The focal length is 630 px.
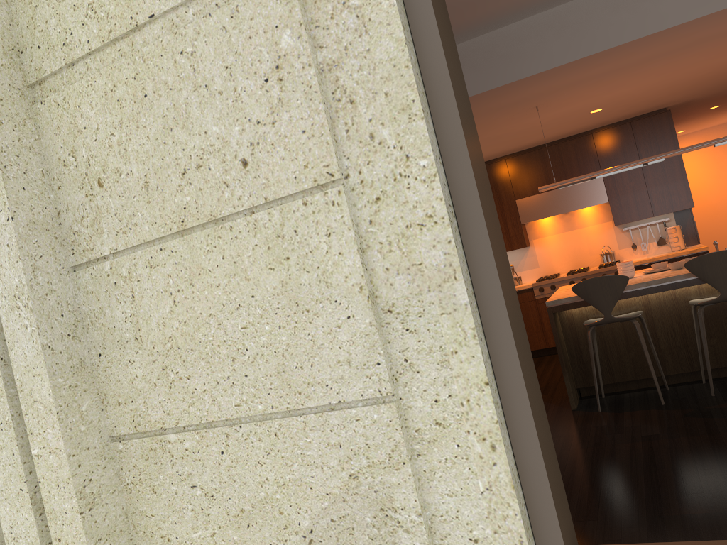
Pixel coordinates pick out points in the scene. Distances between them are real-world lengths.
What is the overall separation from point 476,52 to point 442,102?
3.52 meters

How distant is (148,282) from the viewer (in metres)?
1.80

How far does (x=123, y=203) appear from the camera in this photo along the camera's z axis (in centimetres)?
182

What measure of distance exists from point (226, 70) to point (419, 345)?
2.81ft

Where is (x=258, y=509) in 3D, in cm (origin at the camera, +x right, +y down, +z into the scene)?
(-28, 64, 170)

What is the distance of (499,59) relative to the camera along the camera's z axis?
4.64 metres

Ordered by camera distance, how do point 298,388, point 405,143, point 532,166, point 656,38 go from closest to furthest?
point 405,143 → point 298,388 → point 656,38 → point 532,166

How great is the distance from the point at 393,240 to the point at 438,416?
1.41 feet

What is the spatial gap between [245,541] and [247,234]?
2.78 feet

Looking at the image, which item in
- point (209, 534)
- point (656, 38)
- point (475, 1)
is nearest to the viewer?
point (209, 534)

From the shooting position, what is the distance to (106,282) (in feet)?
6.15

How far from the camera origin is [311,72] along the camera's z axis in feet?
4.99

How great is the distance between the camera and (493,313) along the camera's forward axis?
4.79 ft

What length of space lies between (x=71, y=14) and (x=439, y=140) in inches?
46.5

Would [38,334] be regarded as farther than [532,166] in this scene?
No

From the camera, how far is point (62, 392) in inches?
71.6

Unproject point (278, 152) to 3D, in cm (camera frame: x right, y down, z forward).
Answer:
(-21, -30, 158)

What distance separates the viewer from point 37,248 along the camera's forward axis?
1851 millimetres

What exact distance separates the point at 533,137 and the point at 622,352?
300 centimetres

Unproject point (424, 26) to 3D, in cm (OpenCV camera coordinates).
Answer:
(14, -57, 147)

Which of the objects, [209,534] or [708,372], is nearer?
[209,534]

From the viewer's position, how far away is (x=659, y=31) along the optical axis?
4.22m

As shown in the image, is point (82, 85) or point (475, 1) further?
point (475, 1)
